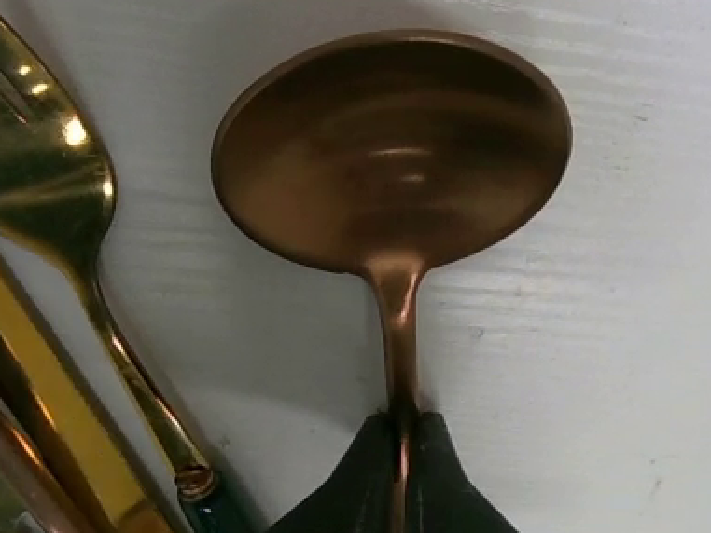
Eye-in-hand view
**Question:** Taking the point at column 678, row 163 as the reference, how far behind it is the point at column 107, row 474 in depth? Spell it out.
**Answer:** one inch

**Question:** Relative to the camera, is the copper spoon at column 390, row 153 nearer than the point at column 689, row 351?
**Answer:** yes

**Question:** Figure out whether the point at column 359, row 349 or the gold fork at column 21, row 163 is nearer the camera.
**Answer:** the gold fork at column 21, row 163

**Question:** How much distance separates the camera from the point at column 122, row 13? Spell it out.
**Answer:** four inches

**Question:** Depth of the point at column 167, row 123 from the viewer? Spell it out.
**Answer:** four inches

